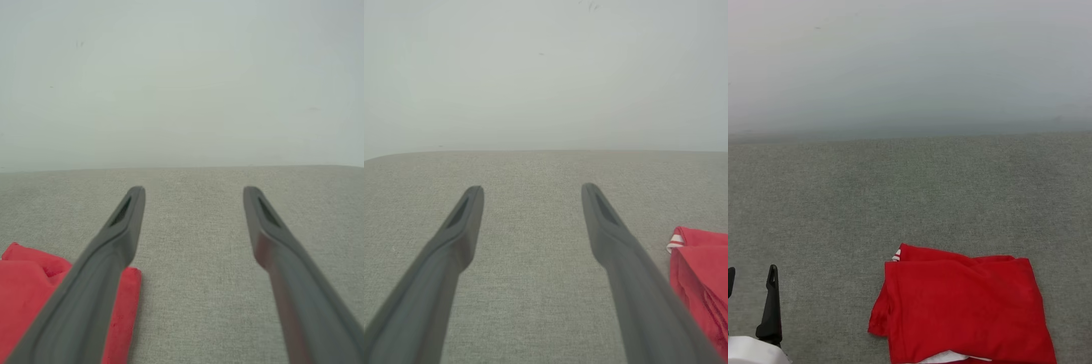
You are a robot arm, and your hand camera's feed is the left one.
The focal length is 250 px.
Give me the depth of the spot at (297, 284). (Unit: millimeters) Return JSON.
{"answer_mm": 65}
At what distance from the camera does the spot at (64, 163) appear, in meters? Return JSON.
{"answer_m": 0.757}
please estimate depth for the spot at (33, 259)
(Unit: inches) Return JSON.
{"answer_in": 11.9}
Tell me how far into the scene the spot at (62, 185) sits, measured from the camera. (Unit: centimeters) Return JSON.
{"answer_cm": 50.1}
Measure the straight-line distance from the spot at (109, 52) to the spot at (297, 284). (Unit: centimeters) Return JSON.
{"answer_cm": 64.5}
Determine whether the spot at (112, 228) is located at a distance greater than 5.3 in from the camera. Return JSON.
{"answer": false}
